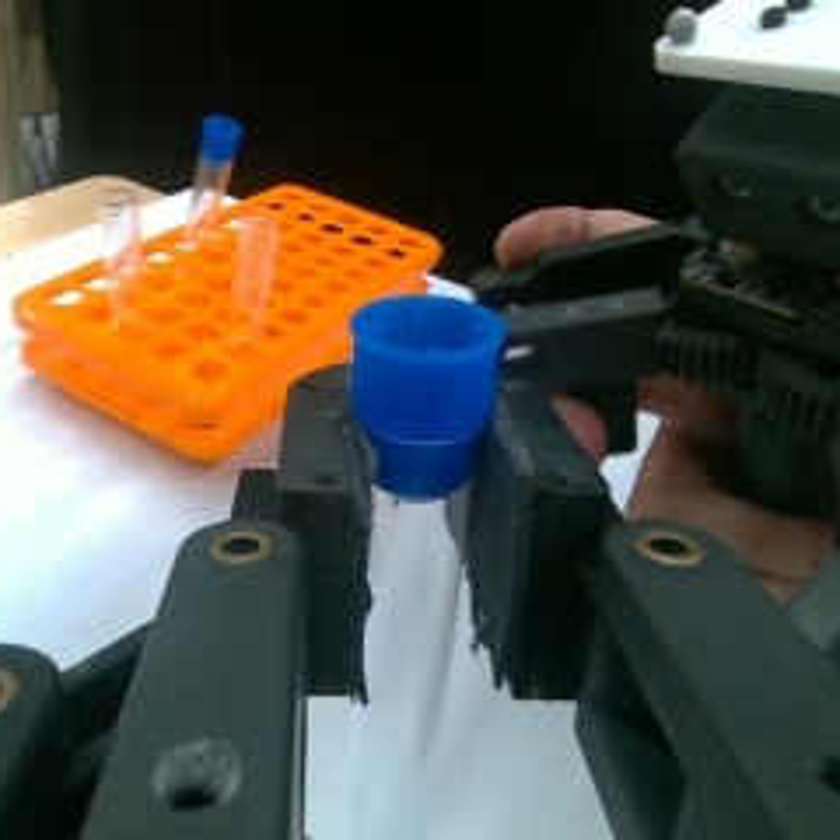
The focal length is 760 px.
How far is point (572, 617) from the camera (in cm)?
8.1
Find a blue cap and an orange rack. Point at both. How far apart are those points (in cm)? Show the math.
Blue cap: at (407, 390), depth ≈ 9.0 cm
Orange rack: at (183, 379), depth ≈ 32.2 cm
Offset in the image plane ≈ 7.2 cm
Depth offset = 32.2 − 9.0 = 23.2 cm
Distance = √(offset in the image plane² + depth offset²) = √(7.2² + 23.2²) = 24.3 cm
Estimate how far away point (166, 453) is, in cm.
35.5
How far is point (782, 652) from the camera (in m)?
0.057
